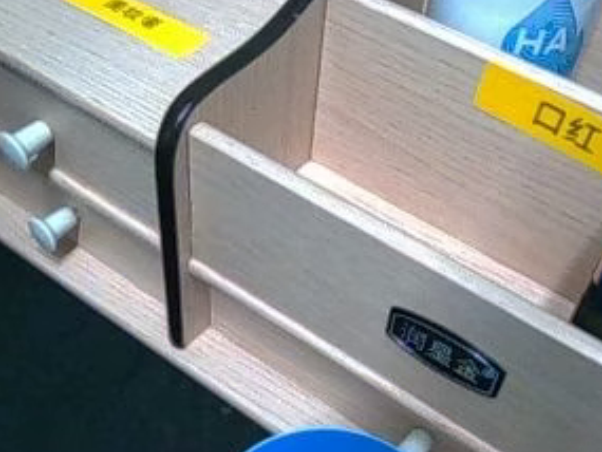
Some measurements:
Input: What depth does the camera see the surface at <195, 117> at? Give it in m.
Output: Looks like 0.205 m.
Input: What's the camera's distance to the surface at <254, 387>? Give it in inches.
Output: The surface at <254, 387> sits about 9.9 in away.
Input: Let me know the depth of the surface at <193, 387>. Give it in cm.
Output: The depth is 25.6 cm.
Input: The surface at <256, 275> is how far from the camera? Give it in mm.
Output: Around 220 mm.
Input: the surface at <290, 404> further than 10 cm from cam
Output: yes
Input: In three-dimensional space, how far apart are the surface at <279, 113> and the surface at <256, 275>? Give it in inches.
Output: Somewhere around 1.9 in.
